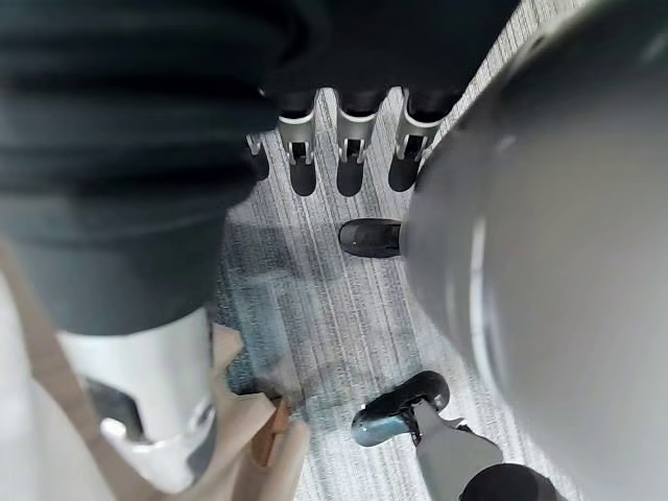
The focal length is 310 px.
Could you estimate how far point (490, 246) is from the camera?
97mm

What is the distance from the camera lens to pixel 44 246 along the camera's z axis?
0.049m

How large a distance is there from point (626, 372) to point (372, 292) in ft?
1.780

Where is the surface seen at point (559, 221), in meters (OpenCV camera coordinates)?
(0.055, -0.010, 0.074)

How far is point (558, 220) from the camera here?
0.075 metres

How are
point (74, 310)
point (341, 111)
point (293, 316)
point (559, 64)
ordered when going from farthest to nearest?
point (293, 316)
point (341, 111)
point (559, 64)
point (74, 310)

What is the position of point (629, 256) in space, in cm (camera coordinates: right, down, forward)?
(6.0, -0.1, 6.2)

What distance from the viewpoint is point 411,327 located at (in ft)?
1.994

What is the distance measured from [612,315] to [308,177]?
5.45 inches

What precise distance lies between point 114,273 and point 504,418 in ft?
2.495

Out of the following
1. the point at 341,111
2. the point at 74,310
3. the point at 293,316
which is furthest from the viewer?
the point at 293,316

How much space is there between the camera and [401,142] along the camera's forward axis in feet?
0.459

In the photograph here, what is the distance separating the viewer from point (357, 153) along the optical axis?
16.3 centimetres

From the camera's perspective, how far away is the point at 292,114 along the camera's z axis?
128 millimetres

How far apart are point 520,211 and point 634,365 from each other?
0.138ft

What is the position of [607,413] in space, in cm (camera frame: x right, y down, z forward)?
(6.4, 3.4, 7.0)

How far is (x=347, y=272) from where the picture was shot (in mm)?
605

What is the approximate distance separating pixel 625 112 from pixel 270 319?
58.6 cm

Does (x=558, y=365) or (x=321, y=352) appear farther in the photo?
(x=321, y=352)

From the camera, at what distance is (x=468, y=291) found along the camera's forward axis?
0.109 metres

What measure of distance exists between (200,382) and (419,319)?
58.3cm

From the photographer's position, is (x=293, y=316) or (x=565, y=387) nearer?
(x=565, y=387)

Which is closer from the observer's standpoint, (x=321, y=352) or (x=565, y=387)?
(x=565, y=387)
